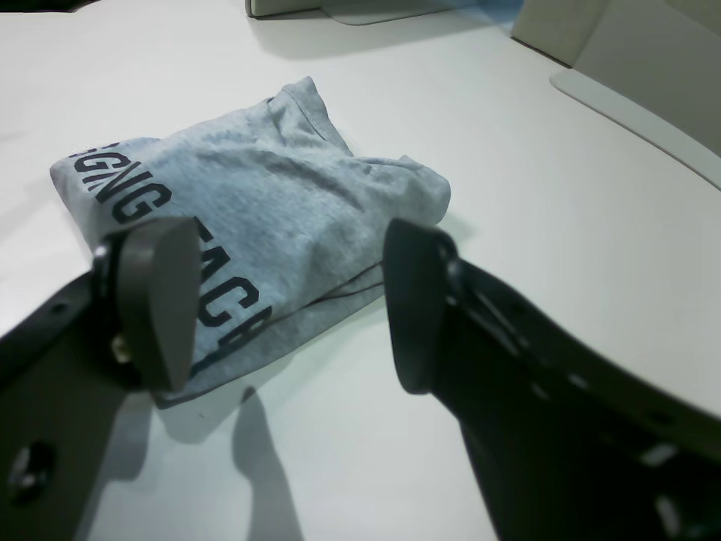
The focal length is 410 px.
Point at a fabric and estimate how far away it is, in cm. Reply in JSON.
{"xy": [293, 204], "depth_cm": 22.7}
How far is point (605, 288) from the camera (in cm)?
28.2
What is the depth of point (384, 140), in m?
0.348
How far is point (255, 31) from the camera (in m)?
0.426
